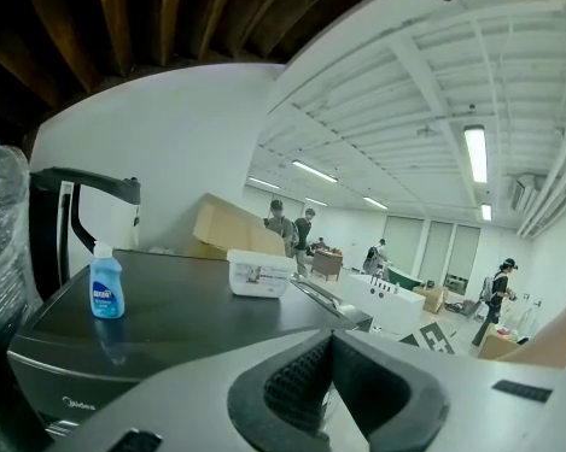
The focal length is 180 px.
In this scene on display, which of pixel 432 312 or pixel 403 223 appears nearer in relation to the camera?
pixel 432 312

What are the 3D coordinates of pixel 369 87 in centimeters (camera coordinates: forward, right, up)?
(153.6, 82.2, 149.6)

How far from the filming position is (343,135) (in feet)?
8.893

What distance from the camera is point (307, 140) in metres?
3.288

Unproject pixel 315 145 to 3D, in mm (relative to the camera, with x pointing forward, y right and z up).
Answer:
(3375, 581, 1580)

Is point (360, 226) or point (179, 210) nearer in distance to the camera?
point (179, 210)

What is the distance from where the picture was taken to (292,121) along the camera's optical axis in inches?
97.56

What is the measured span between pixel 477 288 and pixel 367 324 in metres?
4.798

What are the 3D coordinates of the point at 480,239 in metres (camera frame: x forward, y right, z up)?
(2.937, 4.972, -0.222)

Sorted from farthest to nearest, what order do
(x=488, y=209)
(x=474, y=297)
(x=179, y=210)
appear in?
(x=474, y=297), (x=488, y=209), (x=179, y=210)

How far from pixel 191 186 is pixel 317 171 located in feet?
9.795

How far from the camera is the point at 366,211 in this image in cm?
476.6

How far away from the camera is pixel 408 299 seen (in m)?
2.325

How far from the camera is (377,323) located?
8.685 feet

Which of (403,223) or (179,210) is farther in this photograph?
(403,223)

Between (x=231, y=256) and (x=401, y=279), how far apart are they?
4.956m

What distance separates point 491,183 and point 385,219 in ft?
9.110

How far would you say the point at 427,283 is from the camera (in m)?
3.579

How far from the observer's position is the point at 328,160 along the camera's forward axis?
3938 millimetres

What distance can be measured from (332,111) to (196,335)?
2711 millimetres

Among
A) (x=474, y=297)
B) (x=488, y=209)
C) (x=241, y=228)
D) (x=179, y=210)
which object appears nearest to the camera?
(x=241, y=228)

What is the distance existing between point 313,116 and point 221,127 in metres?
1.548

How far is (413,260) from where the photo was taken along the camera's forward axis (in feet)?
12.647
